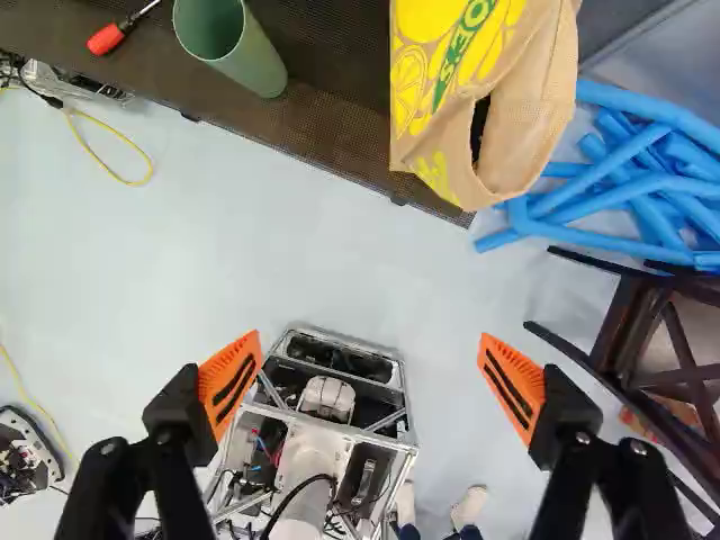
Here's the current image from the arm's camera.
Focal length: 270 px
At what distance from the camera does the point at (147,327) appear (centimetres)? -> Around 129.4 centimetres.
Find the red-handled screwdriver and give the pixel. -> (107,39)
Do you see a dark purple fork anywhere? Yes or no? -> No.
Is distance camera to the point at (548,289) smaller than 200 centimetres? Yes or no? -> Yes.
